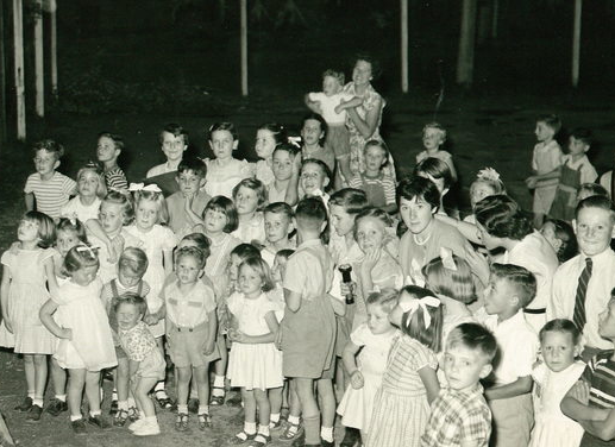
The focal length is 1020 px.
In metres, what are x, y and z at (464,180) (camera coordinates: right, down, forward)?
(2.00, -0.56, 13.08)

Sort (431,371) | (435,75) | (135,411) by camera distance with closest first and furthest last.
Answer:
1. (431,371)
2. (135,411)
3. (435,75)

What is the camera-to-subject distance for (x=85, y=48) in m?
25.3

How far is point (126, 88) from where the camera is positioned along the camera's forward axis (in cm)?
1826

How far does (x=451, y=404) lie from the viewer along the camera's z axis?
14.6 ft

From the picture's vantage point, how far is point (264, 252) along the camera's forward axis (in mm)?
6860

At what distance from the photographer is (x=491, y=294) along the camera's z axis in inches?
207

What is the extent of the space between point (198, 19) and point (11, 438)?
2345cm

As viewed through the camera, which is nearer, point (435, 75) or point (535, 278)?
point (535, 278)

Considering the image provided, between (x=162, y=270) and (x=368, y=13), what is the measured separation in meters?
23.6

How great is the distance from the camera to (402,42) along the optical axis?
60.5ft

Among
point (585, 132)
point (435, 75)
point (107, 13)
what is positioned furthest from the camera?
point (107, 13)

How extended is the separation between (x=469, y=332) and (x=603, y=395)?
0.81 meters

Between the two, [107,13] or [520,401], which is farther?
[107,13]

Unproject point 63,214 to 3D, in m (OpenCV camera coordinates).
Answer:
(-1.79, -0.07, 7.40)

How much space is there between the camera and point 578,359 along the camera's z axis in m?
5.39

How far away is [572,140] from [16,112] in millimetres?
8581

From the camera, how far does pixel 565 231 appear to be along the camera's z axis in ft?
21.7

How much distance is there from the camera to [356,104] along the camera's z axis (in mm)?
9289

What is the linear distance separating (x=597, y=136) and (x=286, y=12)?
1457 cm

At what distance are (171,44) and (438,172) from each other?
20.2 meters

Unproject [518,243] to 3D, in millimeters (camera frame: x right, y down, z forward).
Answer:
(1209, 112, 5900)

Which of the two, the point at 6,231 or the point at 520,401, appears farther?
the point at 6,231
